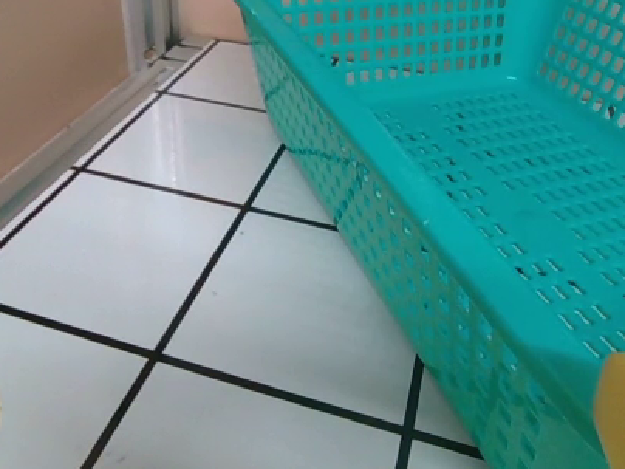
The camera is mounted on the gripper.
Q: If we only count the gripper's forward direction, how far is the teal basket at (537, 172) from the fingertips? Measure in inches.
A: 9.6
Q: You're trying to reach the teal basket. Move left or right?
A: right
